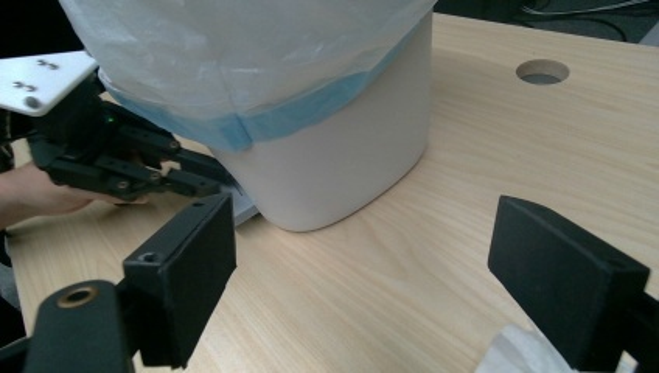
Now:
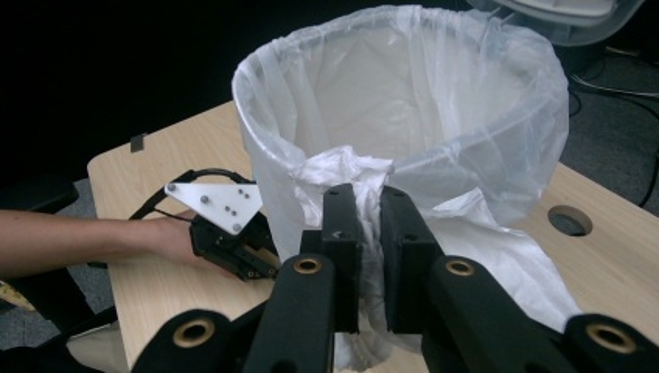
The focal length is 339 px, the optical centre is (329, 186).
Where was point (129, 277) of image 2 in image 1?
[34, 250]
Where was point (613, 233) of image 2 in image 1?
[594, 71]
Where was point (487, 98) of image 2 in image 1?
out of view
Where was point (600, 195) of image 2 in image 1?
[571, 41]
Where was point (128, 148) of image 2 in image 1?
hidden
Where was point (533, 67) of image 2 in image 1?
out of view
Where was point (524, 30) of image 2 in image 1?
out of view
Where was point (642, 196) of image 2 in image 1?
hidden
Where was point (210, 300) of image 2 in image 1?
[132, 248]
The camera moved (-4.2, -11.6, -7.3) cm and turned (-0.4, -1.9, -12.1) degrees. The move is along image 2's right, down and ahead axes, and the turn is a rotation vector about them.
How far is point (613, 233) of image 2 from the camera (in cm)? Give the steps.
In image 1: (594, 71)
Lens distortion: small
Corrected for the turn = (594, 71) rotated by (0.4, 1.9, 12.1) degrees = (632, 126)
Shift in y = 126 − 233 = -107 px
Pixels from centre = 126 − 186 = -60 px
Depth = (focal length × move down − pixels from centre × move ahead) / shift = (339 × (-11.6) − (-60) × (-7.3)) / (-107) = (-3932.4 − 438) / (-107) = -4370.4 / (-107) = 40.8 cm
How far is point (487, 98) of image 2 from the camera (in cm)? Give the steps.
In image 1: out of view, so can't triangulate
Depth ≈ 26.8 cm
